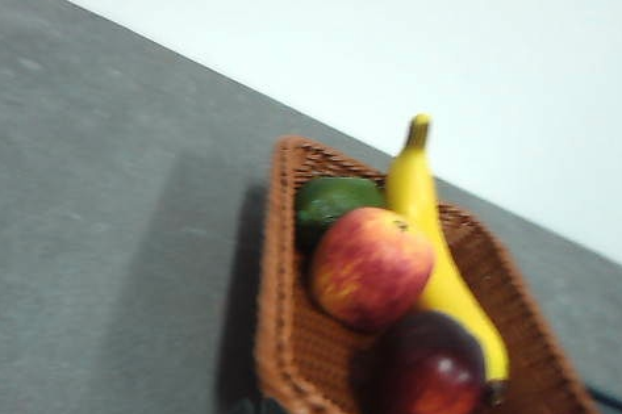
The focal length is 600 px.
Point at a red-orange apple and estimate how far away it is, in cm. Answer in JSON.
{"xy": [370, 267], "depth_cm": 33.7}
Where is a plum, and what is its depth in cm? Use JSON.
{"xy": [426, 376], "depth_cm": 28.1}
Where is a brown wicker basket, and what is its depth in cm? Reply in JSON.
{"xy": [314, 367], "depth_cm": 32.7}
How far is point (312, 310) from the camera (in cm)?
37.0
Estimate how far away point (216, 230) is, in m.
0.413
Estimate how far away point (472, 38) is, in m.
0.655
